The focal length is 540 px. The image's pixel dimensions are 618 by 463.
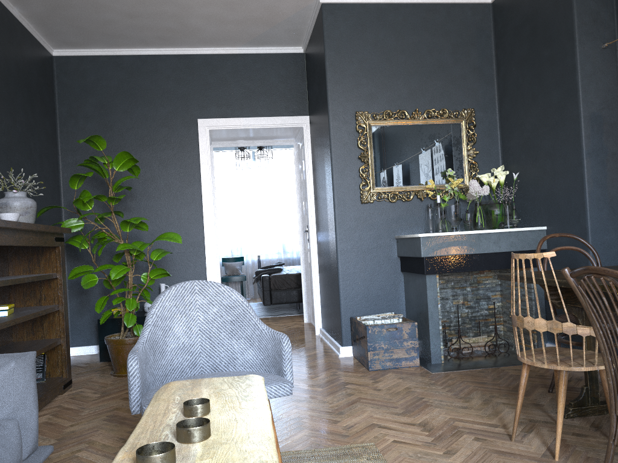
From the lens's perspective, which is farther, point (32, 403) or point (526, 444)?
point (526, 444)

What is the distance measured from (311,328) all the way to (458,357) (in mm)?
2182

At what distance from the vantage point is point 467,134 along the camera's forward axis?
181 inches

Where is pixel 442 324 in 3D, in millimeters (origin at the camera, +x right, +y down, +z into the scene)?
(1120, 708, 4504)

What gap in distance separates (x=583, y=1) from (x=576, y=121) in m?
0.80

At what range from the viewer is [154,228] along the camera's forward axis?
5.36 m

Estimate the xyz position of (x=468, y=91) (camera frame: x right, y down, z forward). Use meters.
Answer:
(1.37, -1.28, 4.62)

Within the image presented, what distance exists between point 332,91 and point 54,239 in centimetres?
244

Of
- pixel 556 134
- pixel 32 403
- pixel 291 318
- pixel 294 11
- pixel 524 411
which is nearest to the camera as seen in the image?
pixel 32 403

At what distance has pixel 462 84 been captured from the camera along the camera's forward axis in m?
4.61

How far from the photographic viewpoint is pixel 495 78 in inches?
183

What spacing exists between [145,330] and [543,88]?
3.35 m

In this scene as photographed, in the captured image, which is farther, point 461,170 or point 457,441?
point 461,170

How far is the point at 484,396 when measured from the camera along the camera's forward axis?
3.10 meters

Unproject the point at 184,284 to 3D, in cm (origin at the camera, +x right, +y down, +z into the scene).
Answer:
(-55, 20, 237)

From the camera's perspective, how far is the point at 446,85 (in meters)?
4.59

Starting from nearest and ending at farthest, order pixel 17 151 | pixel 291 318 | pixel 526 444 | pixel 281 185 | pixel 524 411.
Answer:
pixel 526 444 → pixel 524 411 → pixel 17 151 → pixel 291 318 → pixel 281 185

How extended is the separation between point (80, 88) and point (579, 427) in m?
5.08

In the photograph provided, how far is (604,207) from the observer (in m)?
3.57

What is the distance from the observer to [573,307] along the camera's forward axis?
106 inches

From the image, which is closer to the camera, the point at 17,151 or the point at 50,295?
the point at 50,295

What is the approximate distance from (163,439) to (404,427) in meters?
1.80

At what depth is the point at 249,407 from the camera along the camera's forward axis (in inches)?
51.9
